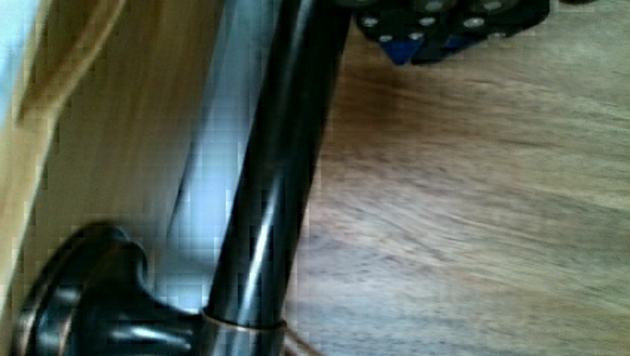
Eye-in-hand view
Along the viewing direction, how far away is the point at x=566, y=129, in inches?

7.8

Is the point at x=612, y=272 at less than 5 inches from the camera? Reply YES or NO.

NO

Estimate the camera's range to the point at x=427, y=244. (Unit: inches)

7.6

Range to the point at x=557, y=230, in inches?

7.6

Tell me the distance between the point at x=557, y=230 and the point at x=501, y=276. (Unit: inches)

1.2

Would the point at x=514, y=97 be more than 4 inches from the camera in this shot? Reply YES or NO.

YES

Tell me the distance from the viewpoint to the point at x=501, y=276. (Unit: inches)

7.5

